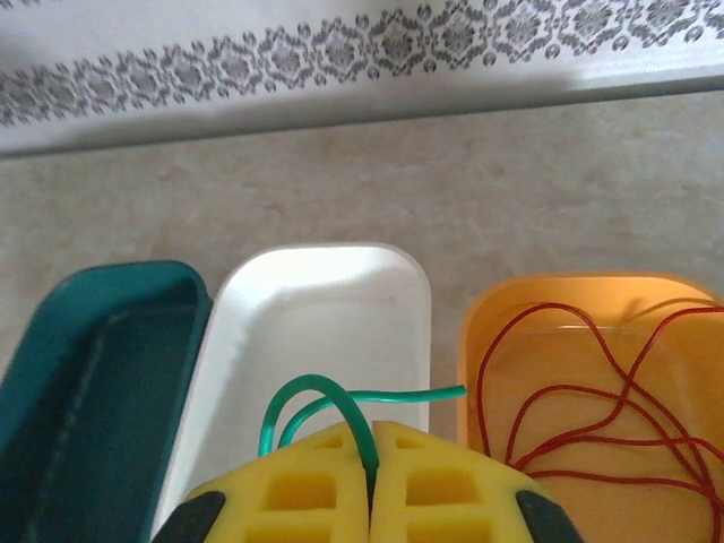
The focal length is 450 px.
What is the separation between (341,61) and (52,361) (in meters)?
0.395

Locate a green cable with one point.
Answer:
(328, 398)

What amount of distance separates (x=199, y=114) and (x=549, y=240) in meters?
0.432

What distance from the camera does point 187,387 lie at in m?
0.307

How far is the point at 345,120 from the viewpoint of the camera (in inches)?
20.73

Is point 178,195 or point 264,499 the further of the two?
point 178,195

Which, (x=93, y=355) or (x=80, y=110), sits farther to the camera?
(x=80, y=110)

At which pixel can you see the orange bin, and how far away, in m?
(473, 341), 0.296 m

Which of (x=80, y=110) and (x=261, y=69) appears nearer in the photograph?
(x=261, y=69)

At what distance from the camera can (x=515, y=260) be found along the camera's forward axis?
0.373 metres

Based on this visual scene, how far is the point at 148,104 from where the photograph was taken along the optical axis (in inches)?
21.30

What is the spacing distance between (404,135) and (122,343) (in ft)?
1.144

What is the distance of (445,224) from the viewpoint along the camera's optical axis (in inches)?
15.99

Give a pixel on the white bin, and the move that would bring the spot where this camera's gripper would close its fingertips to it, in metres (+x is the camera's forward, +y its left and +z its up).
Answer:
[328, 317], offset (0.287, 0.029, 0.000)

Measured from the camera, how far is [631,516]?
267 mm

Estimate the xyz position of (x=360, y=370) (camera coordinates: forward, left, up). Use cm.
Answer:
(35.2, 0.2, -7.4)

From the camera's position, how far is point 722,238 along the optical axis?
0.343 m

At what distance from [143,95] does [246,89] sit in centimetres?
13.2

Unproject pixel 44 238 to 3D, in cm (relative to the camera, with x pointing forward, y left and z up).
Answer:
(52.1, 37.6, 4.5)

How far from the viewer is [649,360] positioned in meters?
0.304
